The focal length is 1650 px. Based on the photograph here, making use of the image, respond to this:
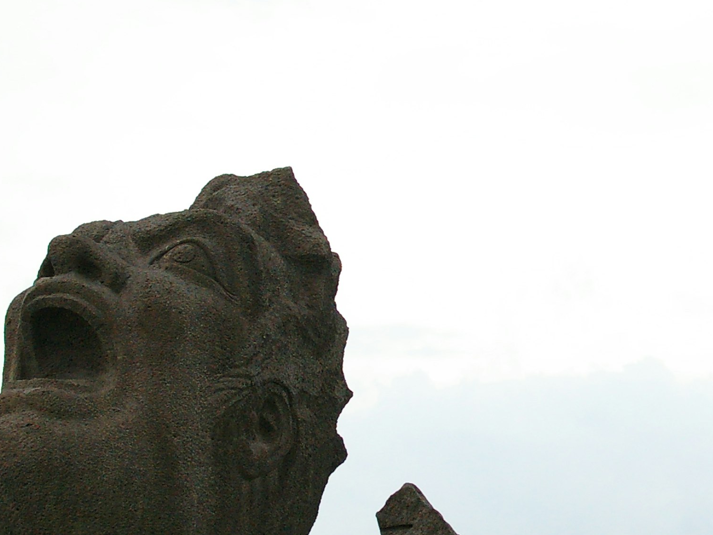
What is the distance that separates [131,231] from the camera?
5.48 meters

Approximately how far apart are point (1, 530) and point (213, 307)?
93 cm

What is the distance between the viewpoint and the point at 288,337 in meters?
5.49

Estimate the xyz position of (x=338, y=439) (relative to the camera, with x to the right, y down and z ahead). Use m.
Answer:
(-0.06, 0.60, 5.79)

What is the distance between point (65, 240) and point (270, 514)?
110 centimetres

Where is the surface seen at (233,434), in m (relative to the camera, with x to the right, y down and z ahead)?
(-0.38, 0.52, 5.22)

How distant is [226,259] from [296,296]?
35 centimetres

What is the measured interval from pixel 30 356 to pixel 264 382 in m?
0.74

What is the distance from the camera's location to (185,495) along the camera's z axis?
5042 mm

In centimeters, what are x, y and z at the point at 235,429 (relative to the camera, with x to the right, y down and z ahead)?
(-38, 51, 523)

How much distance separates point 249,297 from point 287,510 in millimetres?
719

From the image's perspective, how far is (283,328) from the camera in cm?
547

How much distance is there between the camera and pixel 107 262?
524 cm

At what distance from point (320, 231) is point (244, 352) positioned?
69 centimetres

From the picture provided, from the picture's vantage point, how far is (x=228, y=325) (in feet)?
17.3

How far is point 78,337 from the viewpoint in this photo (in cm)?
531

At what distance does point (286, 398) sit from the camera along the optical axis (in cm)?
539

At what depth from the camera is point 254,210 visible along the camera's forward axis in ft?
18.8
